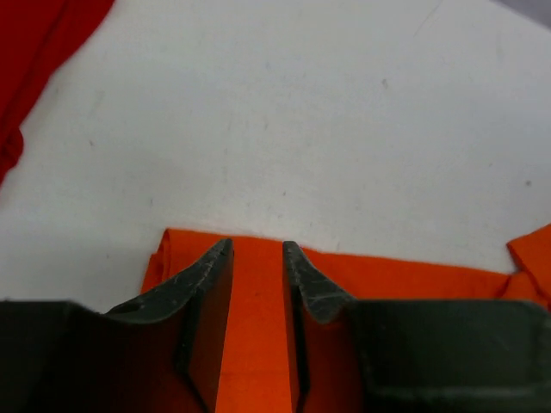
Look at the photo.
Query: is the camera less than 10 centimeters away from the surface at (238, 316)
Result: No.
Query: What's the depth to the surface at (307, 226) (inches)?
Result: 11.7 inches.
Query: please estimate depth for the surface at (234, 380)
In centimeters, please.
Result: 25.9 centimeters.
